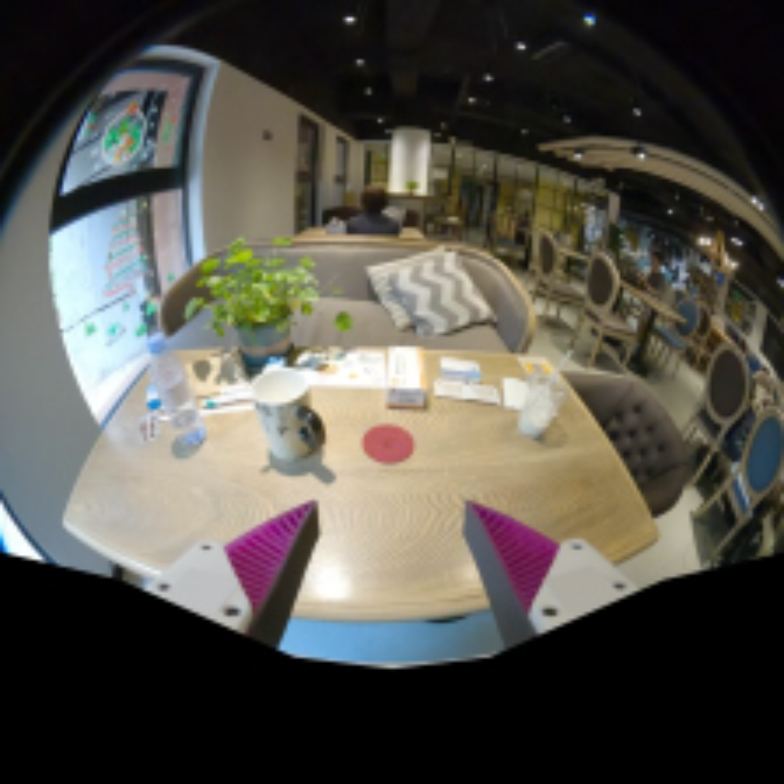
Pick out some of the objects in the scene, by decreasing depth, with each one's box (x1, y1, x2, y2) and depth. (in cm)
1. white cylindrical lamp: [388, 126, 430, 196]; 388.4 cm
2. gray sofa: [161, 234, 536, 354]; 149.4 cm
3. zigzag patterned pillow: [368, 245, 444, 329]; 144.9 cm
4. zigzag patterned pillow: [388, 252, 497, 336]; 135.0 cm
5. white paper card: [298, 350, 385, 388]; 70.2 cm
6. white paper card: [504, 378, 528, 410]; 67.8 cm
7. potted green plant: [186, 238, 318, 371]; 56.7 cm
8. red round coaster: [364, 424, 413, 462]; 52.6 cm
9. clear glass cup: [518, 374, 567, 438]; 51.3 cm
10. white ceramic mug: [252, 368, 326, 462]; 42.9 cm
11. clear plastic bottle: [147, 332, 206, 444]; 38.5 cm

